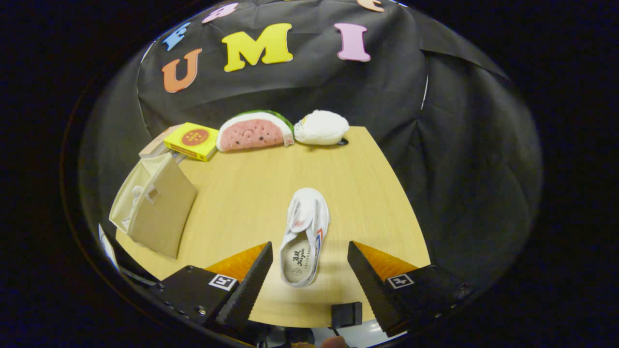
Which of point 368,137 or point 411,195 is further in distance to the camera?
point 411,195

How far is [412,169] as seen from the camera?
81.1 cm

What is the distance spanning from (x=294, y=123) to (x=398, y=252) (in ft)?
2.48

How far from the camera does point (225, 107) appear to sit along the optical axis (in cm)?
64.0

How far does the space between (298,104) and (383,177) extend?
0.56 m

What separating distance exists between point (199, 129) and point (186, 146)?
0.434ft

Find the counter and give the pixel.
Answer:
(251, 193)

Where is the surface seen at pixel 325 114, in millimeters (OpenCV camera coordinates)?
(38, -243, 492)

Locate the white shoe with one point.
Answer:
(305, 235)

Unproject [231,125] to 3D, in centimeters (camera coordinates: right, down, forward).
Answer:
(-28.6, -20.3, 45.8)

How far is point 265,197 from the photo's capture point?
373mm

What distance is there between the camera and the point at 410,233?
10.59 inches

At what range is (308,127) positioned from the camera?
0.49m

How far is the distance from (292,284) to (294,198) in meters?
0.19

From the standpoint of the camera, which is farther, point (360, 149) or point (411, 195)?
point (411, 195)

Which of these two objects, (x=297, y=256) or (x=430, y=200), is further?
(x=430, y=200)

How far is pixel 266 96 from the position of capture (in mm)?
637

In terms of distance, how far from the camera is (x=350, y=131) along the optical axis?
0.63m

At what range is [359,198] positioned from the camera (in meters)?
0.36
